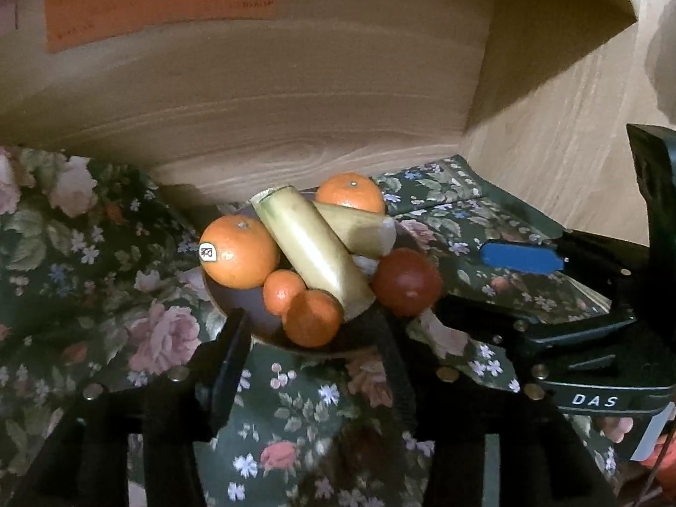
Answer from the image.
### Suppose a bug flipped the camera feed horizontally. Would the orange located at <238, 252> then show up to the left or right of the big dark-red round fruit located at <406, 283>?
Right

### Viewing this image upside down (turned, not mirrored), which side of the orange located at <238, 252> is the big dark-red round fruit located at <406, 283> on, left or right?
Left

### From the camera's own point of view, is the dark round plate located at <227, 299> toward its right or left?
Left

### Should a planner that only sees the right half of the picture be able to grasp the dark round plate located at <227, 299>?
No

